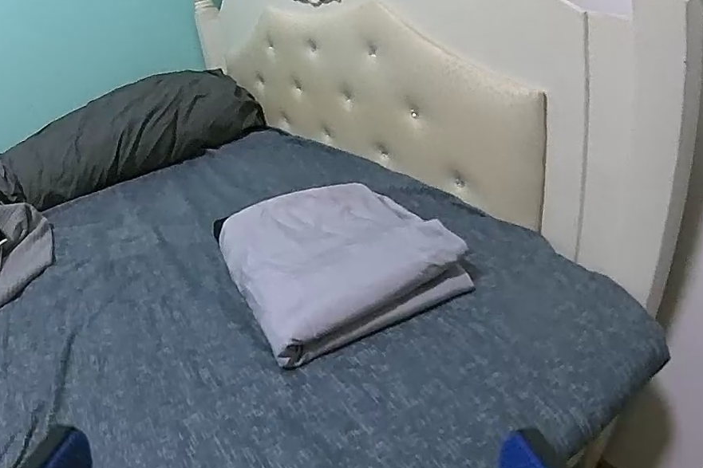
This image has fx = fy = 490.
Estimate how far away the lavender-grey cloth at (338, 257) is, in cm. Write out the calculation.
Actual span ~ 25.1 cm
Edges: (245, 299), (425, 220)
Span in pixels = sqrt((425 - 245)**2 + (299 - 220)**2) = 197 px
Depth = focal length * actual span / span in pixels = 490 * 25.1 / 197 = 62.4 cm
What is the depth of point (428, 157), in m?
0.772
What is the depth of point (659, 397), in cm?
61.3
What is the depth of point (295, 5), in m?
0.932
